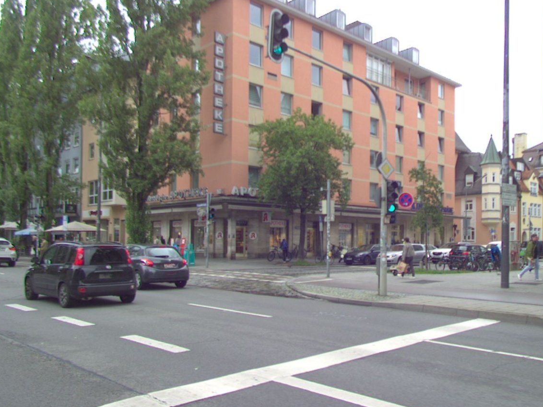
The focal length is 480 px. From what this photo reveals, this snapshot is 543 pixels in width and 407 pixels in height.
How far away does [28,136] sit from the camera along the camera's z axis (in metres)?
44.2

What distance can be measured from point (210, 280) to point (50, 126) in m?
30.1

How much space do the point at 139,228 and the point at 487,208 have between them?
42207mm

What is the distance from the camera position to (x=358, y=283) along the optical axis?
55.8 ft

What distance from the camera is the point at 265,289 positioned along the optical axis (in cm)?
1599

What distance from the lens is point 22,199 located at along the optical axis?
4967cm

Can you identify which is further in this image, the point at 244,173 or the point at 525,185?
the point at 525,185

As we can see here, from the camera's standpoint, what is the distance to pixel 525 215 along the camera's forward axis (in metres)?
61.7

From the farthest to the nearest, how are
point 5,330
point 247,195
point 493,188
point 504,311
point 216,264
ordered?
point 493,188, point 247,195, point 216,264, point 504,311, point 5,330

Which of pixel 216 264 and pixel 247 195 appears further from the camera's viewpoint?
pixel 247 195

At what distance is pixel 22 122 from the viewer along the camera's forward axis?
144 feet

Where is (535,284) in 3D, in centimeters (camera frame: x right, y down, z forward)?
(922, 272, 1560)

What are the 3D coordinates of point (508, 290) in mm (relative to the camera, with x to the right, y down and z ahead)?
(7175, 2565, 13617)

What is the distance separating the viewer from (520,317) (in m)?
8.84

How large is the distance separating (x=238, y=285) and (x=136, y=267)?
6.29m

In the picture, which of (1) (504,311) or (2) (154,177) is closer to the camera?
(1) (504,311)

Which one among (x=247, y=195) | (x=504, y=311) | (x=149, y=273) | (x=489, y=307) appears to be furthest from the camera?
(x=247, y=195)

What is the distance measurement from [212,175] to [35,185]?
59.9 ft

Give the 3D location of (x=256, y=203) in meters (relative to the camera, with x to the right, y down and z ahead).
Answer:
(-0.94, -0.01, 32.77)

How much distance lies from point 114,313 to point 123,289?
0.52 meters

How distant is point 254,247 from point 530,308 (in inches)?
1021

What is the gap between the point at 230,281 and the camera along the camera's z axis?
19012mm

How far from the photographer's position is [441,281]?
58.5 ft
